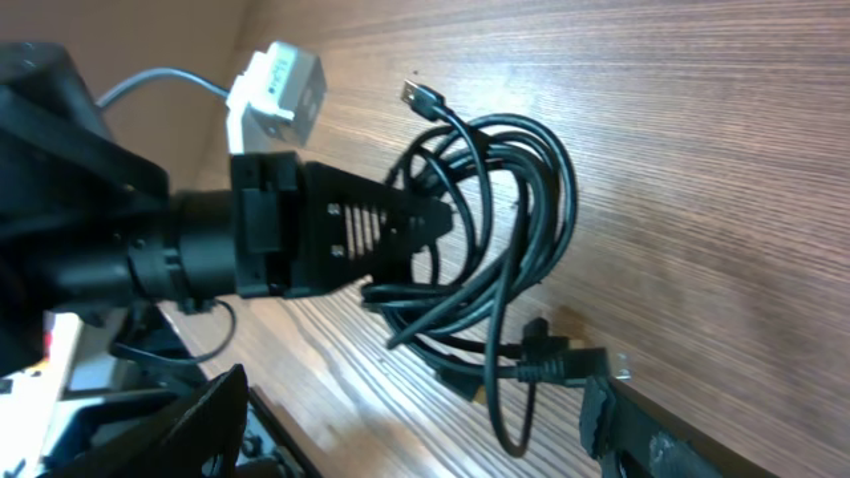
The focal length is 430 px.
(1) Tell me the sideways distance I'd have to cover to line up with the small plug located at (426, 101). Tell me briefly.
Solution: 0.002 m right, roughly.
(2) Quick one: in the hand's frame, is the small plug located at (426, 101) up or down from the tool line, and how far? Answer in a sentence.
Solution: The gripper should go 0.043 m up.
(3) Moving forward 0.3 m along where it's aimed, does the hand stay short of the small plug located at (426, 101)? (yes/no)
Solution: No.
